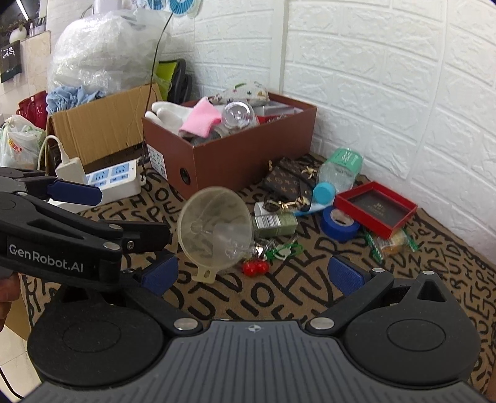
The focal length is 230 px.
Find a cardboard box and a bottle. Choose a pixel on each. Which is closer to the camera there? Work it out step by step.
Cardboard box: at (99, 133), depth ~ 48.3 cm
Bottle: at (339, 173), depth ~ 33.9 cm
Comparison: 33.9 < 48.3
Closer: bottle
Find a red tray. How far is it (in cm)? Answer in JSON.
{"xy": [377, 207], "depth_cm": 34.0}
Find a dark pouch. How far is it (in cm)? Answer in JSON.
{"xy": [288, 179], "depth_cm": 33.3}
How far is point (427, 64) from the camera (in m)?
0.251
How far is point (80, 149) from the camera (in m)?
0.453
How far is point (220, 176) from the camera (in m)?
0.326
